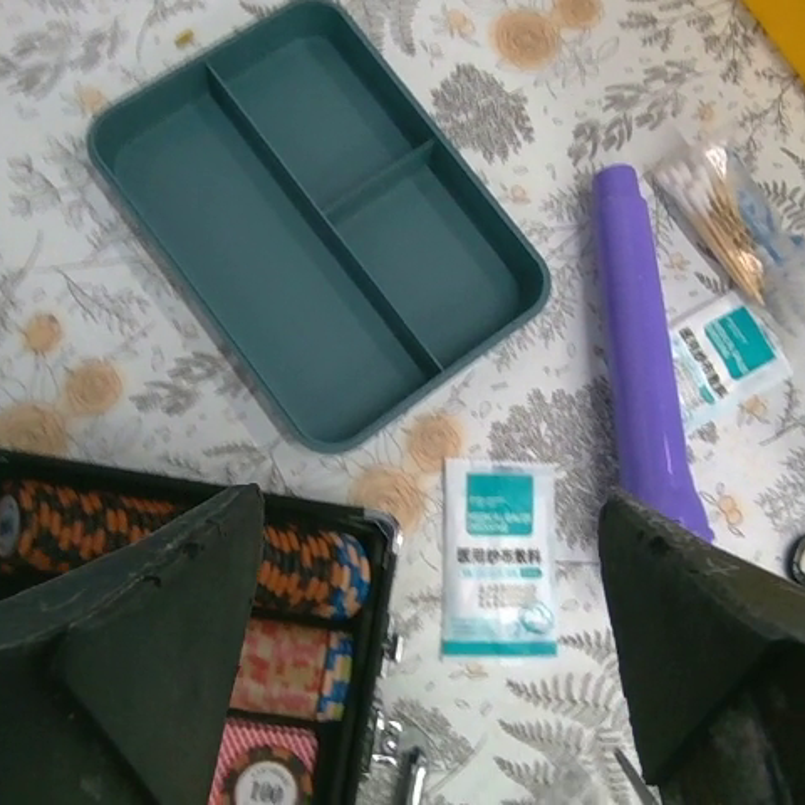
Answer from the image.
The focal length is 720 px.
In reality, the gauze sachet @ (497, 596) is six centimetres wide.
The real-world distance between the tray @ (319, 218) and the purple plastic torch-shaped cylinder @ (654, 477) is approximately twenty-two centimetres.
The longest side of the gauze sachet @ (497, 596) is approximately ten centimetres.
